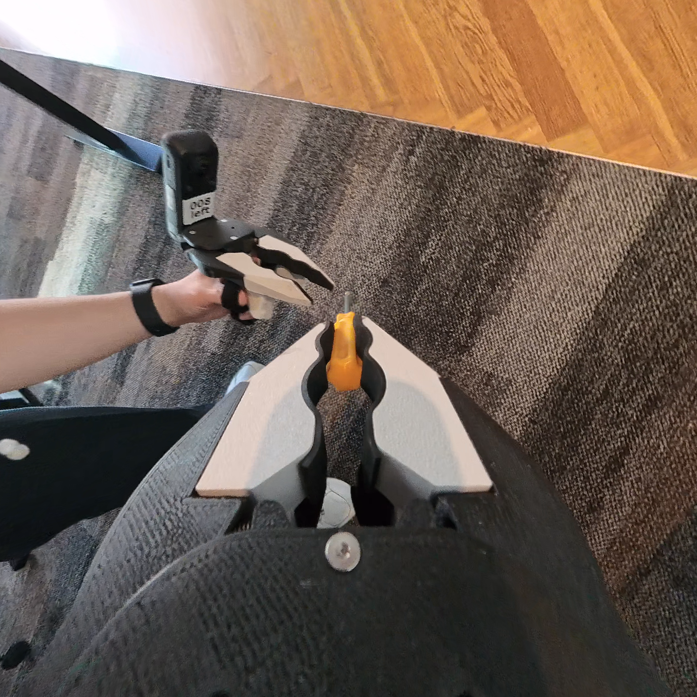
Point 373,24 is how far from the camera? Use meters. 0.688 meters from the camera.
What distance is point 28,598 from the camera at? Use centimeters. I'd estimate 109.4 centimeters.
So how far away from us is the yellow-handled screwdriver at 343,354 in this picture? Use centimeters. The depth is 13.1 centimeters.
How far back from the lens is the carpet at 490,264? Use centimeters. The carpet at 490,264 sits about 59.0 centimeters away.
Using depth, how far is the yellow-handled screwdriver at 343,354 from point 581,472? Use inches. My estimate is 24.7 inches.
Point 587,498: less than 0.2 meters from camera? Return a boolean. false
